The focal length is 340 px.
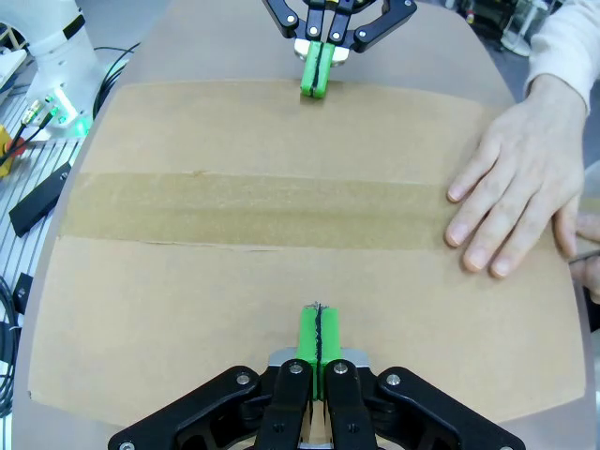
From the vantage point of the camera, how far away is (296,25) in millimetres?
209

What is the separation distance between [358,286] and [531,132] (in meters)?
0.17

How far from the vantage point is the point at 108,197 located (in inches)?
7.02

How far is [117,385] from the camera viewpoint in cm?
13.2

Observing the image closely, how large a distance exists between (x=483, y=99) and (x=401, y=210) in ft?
1.18

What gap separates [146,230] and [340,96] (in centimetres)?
15.7

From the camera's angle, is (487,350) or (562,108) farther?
(562,108)

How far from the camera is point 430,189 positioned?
0.632ft

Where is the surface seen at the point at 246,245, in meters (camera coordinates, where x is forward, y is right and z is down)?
(0.170, -0.027, 0.007)

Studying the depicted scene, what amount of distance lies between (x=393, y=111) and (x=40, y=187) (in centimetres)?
57.1

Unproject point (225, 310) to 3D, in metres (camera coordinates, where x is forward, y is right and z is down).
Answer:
(0.154, -0.035, 0.037)

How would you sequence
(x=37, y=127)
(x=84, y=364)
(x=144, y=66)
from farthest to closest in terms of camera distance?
1. (x=37, y=127)
2. (x=144, y=66)
3. (x=84, y=364)

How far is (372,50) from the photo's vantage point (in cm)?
44.7

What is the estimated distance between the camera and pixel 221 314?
0.15 m

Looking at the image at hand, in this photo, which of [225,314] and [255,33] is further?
[255,33]

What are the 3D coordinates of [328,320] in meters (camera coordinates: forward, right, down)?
(0.127, 0.011, 0.034)

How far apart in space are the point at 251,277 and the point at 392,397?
0.09 meters

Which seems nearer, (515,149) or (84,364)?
(84,364)

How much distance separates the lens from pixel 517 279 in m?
0.17

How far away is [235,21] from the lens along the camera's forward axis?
0.47 m

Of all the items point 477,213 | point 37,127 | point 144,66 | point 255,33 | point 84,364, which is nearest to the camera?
point 84,364

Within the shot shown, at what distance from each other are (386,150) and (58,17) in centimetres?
57.1

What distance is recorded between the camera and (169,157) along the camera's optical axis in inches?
7.60
